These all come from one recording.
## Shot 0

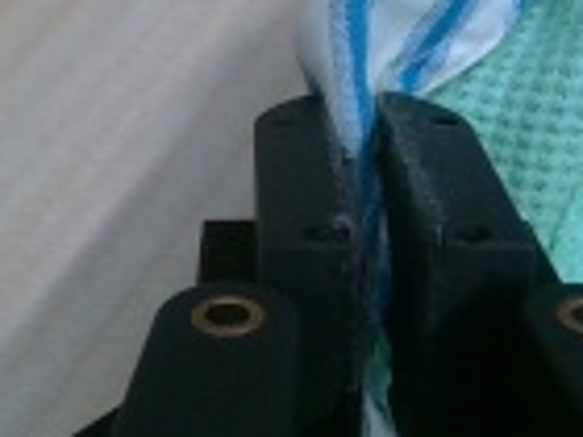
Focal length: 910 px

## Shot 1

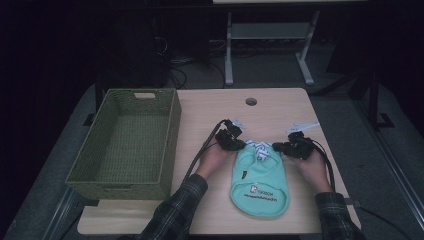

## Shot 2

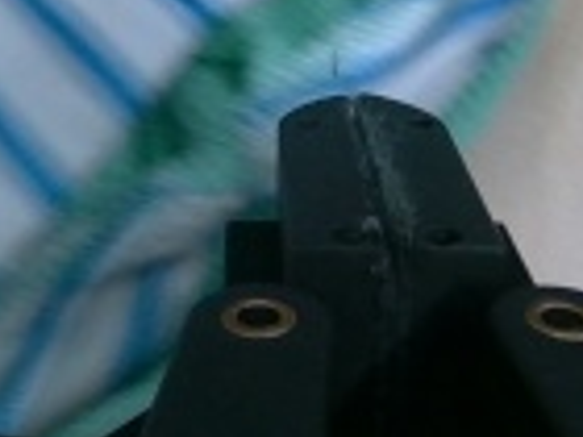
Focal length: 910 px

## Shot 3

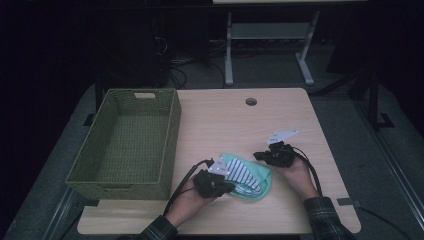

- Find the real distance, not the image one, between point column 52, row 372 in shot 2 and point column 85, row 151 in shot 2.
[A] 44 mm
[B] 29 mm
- [B] 29 mm
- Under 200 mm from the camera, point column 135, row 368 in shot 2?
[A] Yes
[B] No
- [A] Yes
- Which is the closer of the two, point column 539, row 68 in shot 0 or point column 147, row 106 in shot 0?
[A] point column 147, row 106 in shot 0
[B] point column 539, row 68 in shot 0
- [B] point column 539, row 68 in shot 0
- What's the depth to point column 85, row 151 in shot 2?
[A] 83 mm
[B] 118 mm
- [B] 118 mm
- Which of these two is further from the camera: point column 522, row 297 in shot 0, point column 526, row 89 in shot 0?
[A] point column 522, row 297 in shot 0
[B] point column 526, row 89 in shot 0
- [B] point column 526, row 89 in shot 0
